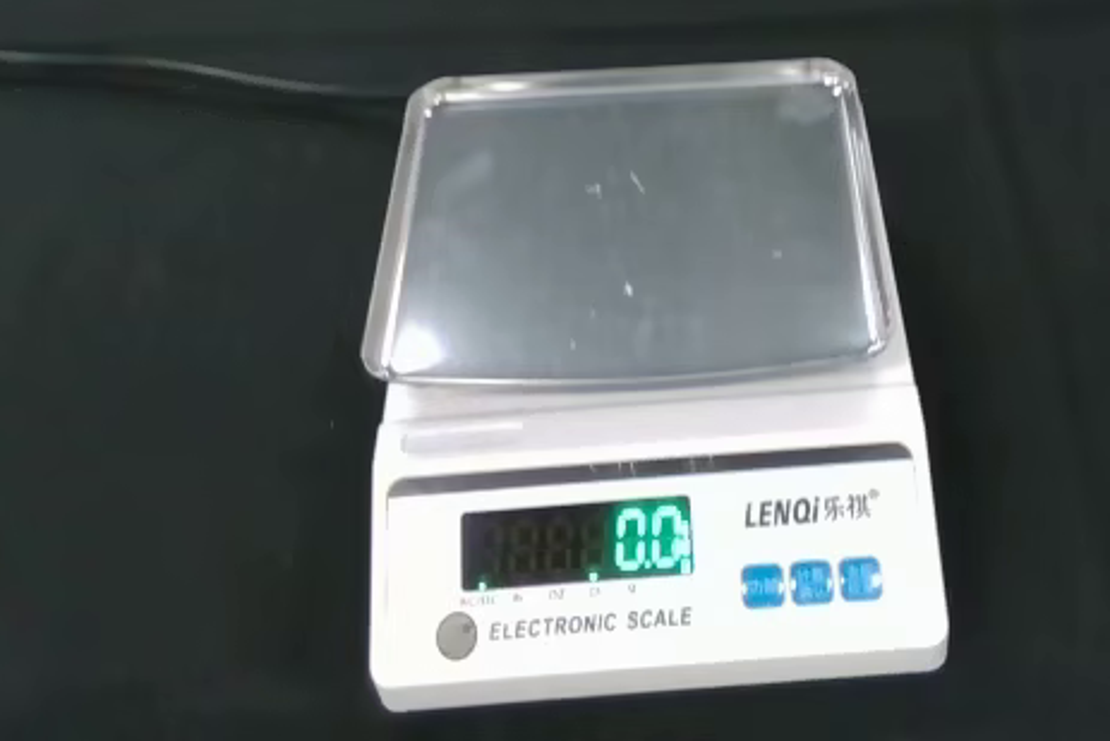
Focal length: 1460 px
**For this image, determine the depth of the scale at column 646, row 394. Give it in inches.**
19.9

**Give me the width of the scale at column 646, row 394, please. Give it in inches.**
7.2

